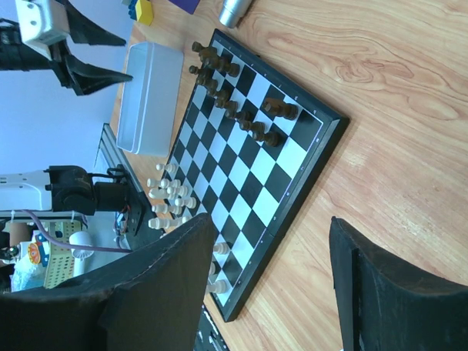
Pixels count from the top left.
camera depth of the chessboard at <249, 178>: 38.5 cm.
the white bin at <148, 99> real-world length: 18.9 cm.
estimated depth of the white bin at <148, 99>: 56.1 cm.
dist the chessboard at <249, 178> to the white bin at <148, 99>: 29.3 cm.
